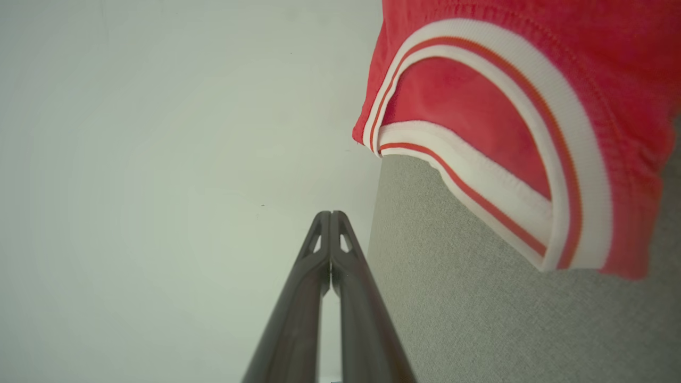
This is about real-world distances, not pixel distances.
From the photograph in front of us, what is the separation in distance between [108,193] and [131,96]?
218 mm

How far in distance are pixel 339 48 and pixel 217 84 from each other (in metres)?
0.237

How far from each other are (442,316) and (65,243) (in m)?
0.741

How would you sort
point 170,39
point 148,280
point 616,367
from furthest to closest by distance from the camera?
point 148,280, point 170,39, point 616,367

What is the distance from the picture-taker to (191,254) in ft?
2.032

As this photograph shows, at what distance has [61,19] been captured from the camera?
388 mm

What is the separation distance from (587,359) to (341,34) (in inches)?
20.60

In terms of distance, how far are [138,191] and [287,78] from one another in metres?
0.389

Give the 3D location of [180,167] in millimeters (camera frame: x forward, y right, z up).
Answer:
(533, -326, 46)

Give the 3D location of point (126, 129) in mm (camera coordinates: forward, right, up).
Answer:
(472, -394, 113)

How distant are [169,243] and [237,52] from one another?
44.7 centimetres

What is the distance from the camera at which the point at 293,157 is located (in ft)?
1.867

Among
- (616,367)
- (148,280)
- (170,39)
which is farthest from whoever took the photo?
(148,280)

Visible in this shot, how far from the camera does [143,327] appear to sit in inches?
25.02

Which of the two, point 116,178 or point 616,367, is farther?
point 116,178

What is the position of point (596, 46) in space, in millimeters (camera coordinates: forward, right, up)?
(70, 73, 41)

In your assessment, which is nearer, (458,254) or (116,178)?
(458,254)

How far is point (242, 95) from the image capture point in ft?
1.639

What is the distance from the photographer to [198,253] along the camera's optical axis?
0.621 m

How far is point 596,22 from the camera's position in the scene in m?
0.068

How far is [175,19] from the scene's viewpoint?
42.0 centimetres

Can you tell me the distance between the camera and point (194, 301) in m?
0.670

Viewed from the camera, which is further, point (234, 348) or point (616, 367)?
point (234, 348)
